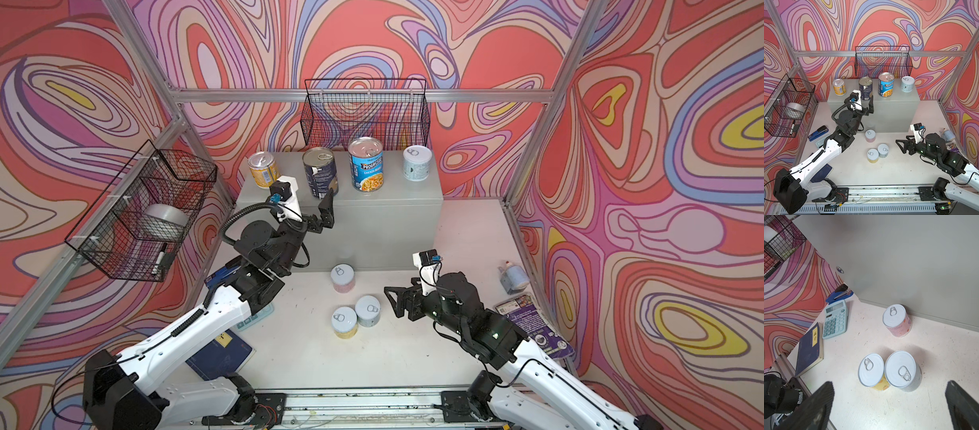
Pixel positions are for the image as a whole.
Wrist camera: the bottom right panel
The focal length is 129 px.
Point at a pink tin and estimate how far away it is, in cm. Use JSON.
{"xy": [896, 319], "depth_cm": 36.7}
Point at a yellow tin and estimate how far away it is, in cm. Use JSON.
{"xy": [871, 369], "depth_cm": 31.9}
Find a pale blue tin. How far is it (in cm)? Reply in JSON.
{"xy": [901, 371], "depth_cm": 28.6}
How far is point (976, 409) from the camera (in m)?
0.067
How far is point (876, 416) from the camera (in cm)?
31.4
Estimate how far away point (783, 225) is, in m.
0.537
